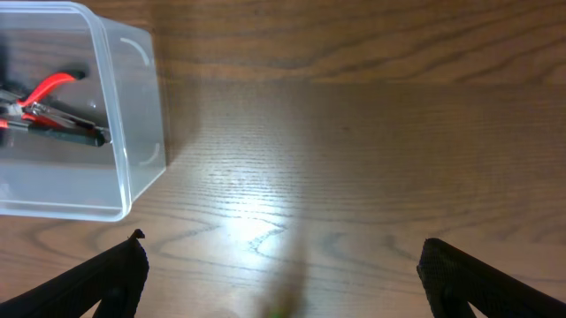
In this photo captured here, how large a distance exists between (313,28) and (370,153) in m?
0.144

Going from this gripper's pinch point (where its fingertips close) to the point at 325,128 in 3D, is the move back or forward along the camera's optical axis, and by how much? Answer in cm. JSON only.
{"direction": "forward", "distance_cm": 21.9}

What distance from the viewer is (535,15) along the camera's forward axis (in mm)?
256

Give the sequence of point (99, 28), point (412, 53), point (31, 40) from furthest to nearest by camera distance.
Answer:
1. point (31, 40)
2. point (412, 53)
3. point (99, 28)

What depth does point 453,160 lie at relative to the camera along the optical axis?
12.13 inches

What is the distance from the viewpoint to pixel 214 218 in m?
0.369

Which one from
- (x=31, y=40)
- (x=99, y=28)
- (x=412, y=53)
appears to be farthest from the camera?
(x=31, y=40)

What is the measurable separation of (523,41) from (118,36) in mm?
364

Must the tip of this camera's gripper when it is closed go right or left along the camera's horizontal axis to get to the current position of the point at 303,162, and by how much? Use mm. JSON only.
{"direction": "right", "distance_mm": 27}

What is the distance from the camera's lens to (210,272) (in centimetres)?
40.0

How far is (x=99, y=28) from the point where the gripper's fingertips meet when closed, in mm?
224

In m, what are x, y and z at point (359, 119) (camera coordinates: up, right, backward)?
(0.041, 0.084, -0.306)

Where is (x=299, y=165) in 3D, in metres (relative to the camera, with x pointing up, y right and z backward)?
(-0.009, 0.022, -0.331)

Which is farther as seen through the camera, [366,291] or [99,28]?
[366,291]

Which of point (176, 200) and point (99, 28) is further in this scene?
point (176, 200)

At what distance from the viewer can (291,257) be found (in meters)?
0.375

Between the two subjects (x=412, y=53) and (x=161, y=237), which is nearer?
(x=412, y=53)

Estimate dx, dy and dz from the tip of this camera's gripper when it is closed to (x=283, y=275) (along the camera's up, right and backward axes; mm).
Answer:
(-123, 4, -291)

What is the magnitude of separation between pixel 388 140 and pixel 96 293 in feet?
0.960

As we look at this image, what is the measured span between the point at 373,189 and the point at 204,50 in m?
0.241

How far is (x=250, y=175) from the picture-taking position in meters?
0.343

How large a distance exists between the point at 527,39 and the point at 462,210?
0.599 feet

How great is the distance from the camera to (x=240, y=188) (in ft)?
1.151

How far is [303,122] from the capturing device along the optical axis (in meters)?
0.314

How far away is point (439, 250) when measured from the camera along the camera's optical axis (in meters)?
0.083

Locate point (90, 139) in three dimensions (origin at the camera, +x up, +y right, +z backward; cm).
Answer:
(2.2, -22.1, -33.2)

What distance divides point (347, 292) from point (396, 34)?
0.319 metres
